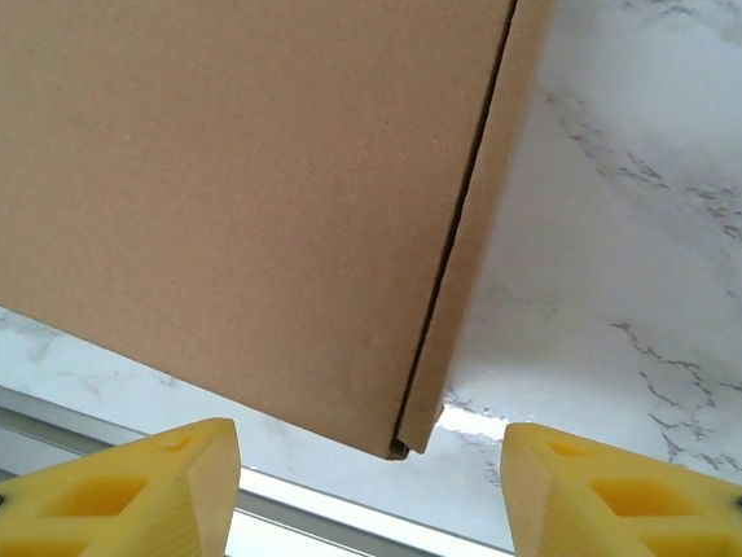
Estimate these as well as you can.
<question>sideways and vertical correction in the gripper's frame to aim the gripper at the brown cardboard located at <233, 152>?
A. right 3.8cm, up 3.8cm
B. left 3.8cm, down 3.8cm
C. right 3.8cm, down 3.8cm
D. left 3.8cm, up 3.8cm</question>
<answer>D.</answer>
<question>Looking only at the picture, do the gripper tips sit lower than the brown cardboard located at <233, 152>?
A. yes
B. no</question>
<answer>A.</answer>
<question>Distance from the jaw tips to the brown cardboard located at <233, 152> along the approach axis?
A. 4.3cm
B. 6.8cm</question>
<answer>B.</answer>
